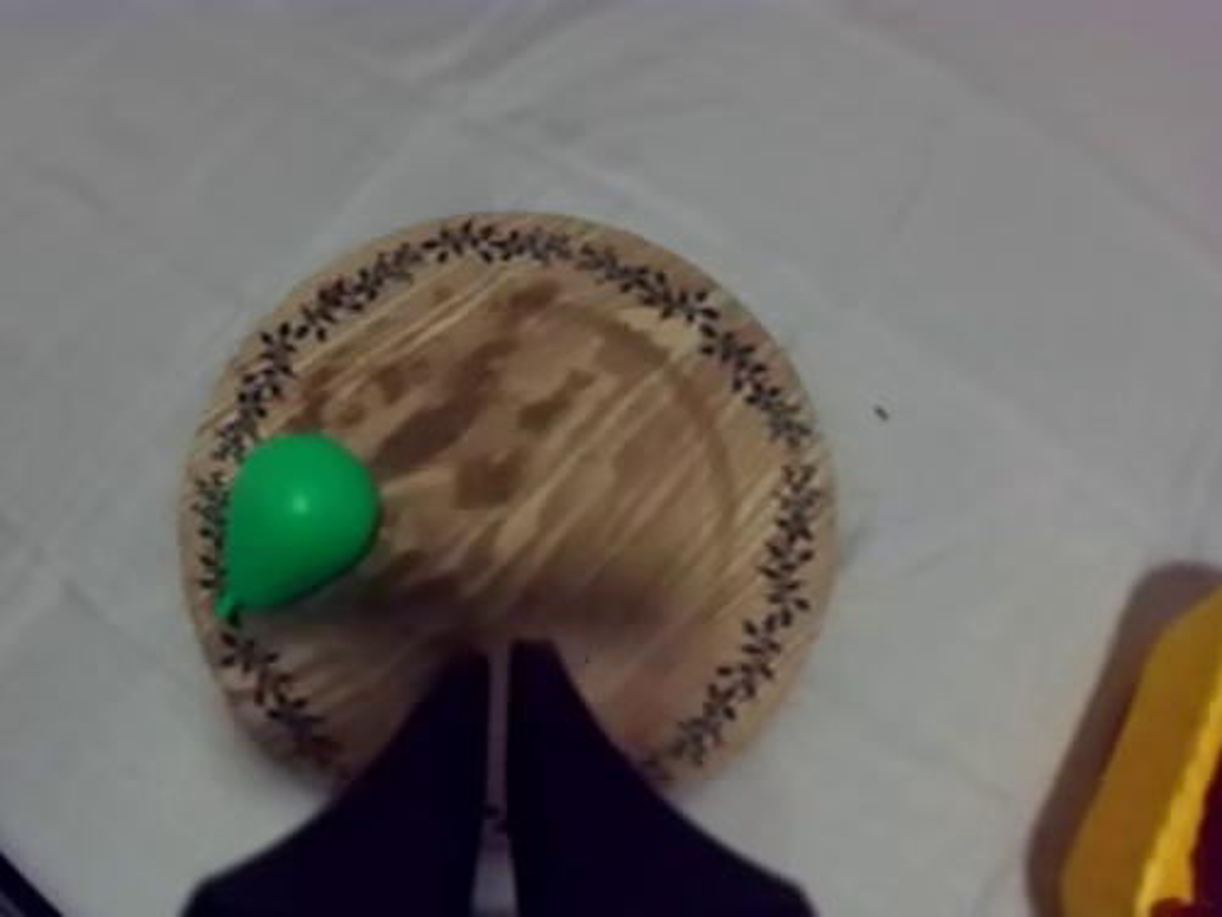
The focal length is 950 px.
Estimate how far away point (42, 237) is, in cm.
49.7
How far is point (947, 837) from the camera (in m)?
0.392
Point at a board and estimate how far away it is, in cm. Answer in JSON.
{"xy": [615, 440], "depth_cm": 45.1}
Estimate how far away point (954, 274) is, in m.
0.483
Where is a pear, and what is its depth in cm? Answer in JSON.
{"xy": [293, 518], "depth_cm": 39.0}
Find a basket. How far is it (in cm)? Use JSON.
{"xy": [1152, 784], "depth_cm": 32.5}
